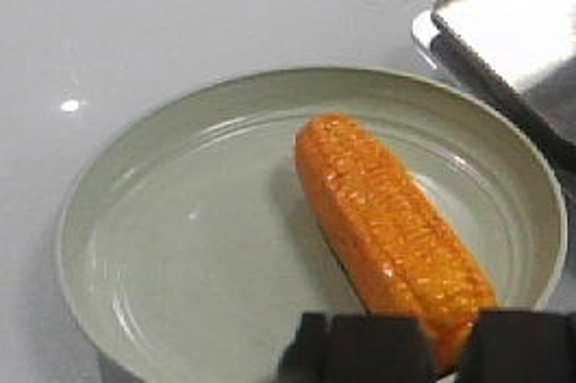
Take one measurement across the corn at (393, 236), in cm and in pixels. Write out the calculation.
Physical size ≈ 4.0 cm
Opposite edges: (347, 271), (434, 206)
Size in pixels = √((434 - 347)² + (271 - 206)²) = 109 px
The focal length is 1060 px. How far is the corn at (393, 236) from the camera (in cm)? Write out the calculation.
Distance from the camera = focal length · physical size / size in pixels = 1060 · 4.0 / 109 = 38.9 cm
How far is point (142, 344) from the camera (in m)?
0.39
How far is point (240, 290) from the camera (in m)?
0.41
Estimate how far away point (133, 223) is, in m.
0.43
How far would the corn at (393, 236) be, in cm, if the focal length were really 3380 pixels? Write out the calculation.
Distance from the camera = focal length · physical size / size in pixels = 3380 · 4.0 / 109 = 124.0 cm
